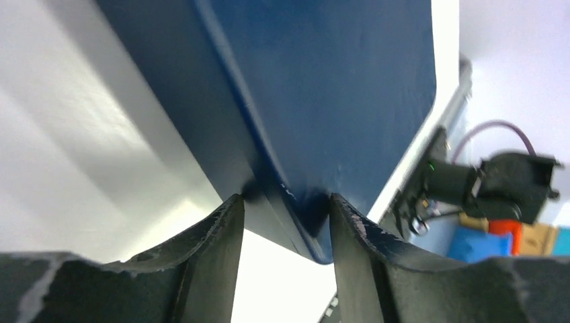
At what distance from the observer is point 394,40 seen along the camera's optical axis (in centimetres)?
17.0

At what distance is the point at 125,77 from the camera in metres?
0.12

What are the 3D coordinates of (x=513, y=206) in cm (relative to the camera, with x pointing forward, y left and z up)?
(34.7, -27.0, -5.3)

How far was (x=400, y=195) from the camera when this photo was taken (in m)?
0.40

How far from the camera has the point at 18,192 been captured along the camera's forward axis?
0.10 metres

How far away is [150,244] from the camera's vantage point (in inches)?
5.71

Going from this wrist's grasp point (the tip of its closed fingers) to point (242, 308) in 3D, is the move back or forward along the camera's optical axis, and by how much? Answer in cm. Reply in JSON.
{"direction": "forward", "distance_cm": 5.2}

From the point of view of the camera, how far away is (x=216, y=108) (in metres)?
0.11

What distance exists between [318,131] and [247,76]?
44 millimetres

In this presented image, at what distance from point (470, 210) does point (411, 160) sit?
0.10m

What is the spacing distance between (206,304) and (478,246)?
78.8cm

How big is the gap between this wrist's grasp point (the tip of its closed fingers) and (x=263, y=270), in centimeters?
8.8

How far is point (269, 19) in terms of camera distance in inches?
3.88

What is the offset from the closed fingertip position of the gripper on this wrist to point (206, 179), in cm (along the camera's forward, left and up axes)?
(1.5, 4.5, 0.9)

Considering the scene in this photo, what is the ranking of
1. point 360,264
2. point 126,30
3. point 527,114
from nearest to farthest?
point 360,264 → point 126,30 → point 527,114

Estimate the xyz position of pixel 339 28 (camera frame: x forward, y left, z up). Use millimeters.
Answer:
(129, -22, 60)

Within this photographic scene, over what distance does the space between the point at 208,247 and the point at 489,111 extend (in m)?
0.73

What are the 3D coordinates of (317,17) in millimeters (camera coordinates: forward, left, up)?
(118, -11, 59)

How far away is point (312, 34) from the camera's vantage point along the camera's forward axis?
0.382 ft

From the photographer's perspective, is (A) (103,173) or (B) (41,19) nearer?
(B) (41,19)

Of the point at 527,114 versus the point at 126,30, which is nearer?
the point at 126,30

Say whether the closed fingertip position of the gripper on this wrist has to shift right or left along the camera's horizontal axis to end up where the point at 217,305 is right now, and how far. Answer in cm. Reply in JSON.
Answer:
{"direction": "left", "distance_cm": 2.1}

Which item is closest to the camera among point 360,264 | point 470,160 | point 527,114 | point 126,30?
point 360,264

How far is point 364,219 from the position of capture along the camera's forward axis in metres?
0.11

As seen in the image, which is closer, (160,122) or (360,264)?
(360,264)

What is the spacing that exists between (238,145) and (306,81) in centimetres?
3.8
